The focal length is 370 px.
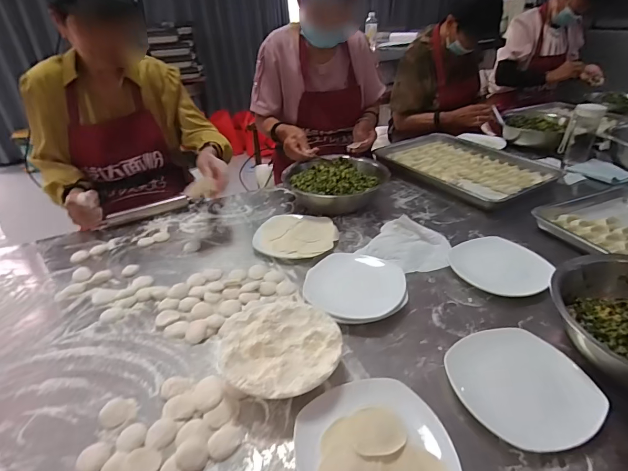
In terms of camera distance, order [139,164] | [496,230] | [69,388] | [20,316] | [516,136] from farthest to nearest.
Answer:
[516,136], [139,164], [496,230], [20,316], [69,388]

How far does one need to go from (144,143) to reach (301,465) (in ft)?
3.162

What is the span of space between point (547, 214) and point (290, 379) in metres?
0.775

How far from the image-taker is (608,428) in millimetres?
458

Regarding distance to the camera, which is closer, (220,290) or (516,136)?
(220,290)

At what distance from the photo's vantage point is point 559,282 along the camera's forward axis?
0.567 m

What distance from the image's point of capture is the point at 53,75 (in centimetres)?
95.2

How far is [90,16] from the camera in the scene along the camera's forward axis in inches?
34.13

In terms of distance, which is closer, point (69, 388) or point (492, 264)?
point (69, 388)

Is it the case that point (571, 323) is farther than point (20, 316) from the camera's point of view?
No

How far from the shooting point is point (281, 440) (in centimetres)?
47.1

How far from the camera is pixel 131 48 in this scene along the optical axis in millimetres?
981

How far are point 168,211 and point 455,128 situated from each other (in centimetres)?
115.1

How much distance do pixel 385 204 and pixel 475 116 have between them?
739 mm

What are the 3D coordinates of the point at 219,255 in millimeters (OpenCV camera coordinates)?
(-216, 46, 849)

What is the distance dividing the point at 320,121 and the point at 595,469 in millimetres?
1066

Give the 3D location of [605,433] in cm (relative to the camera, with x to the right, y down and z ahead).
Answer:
(36.4, 24.7, 45.4)

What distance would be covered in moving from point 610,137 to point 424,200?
69.3 cm

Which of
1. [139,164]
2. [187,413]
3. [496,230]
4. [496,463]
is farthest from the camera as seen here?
[139,164]

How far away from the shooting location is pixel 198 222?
0.960 metres

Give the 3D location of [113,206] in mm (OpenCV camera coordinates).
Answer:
(-576, -84, 1069)

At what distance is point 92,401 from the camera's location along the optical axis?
0.531 m

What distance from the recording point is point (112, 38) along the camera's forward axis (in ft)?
3.079
